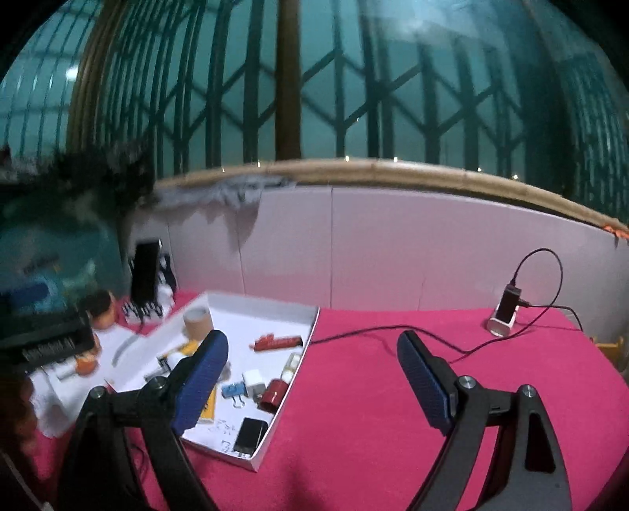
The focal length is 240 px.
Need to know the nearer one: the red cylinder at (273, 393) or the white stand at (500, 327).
the red cylinder
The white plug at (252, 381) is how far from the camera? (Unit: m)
0.282 m
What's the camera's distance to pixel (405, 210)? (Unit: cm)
43.4 cm
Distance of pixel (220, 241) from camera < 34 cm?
nope
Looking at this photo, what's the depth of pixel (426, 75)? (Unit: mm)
502 mm
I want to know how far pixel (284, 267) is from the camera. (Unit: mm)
508 mm
